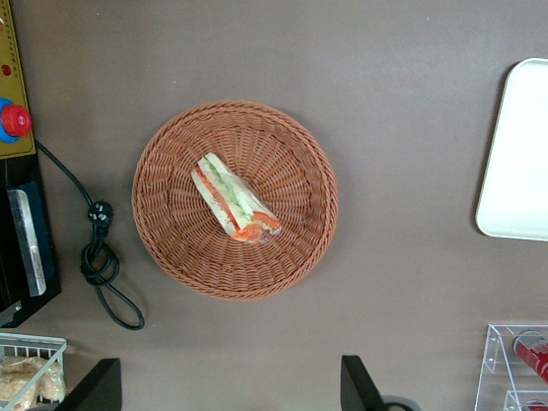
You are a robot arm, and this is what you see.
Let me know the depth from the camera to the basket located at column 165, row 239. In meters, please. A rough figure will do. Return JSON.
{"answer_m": 0.58}
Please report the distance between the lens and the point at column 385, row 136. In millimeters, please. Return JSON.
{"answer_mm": 574}
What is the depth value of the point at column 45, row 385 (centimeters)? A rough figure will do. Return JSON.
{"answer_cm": 61}
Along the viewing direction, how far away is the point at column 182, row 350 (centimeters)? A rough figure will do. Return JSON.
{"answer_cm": 66}
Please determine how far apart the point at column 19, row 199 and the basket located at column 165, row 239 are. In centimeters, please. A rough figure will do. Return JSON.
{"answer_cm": 19}
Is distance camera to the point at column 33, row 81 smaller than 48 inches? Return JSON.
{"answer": true}
